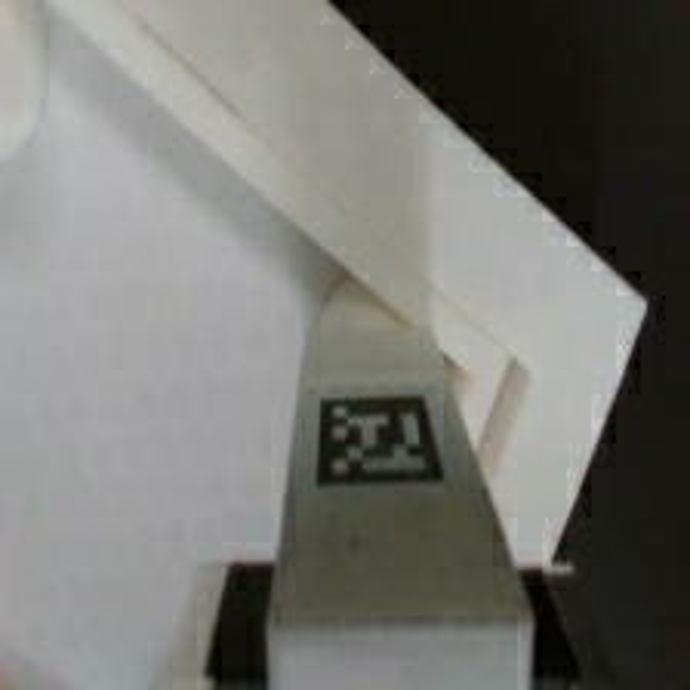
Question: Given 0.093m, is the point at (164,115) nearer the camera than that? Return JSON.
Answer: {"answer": false}

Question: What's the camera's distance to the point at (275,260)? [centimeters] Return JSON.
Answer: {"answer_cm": 13.9}

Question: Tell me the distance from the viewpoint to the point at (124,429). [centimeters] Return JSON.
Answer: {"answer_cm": 14.9}

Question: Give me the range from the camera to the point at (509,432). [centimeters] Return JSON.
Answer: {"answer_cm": 11.9}

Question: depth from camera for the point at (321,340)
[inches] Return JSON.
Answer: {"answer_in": 4.3}

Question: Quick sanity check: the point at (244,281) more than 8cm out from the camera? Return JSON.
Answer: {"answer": true}

